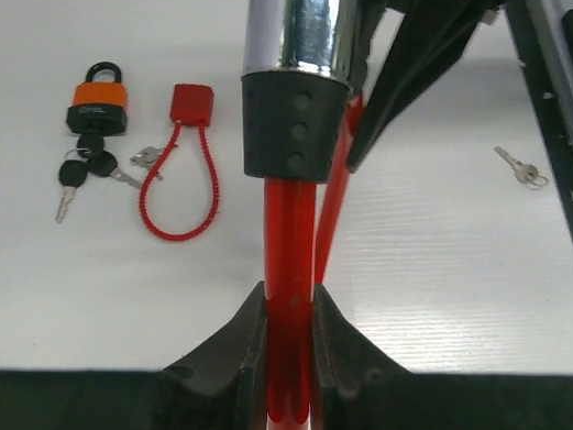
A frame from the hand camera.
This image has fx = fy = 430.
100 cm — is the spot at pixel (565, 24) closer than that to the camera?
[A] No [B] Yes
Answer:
B
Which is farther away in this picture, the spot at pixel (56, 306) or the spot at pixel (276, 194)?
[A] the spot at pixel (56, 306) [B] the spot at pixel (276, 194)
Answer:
A
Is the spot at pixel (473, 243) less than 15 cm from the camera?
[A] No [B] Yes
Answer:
A
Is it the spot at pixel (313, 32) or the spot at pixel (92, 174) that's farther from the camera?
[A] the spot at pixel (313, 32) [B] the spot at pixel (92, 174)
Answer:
B
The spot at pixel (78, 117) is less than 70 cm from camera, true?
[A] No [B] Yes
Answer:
B
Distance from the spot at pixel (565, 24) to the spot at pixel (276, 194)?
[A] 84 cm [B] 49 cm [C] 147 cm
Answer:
B
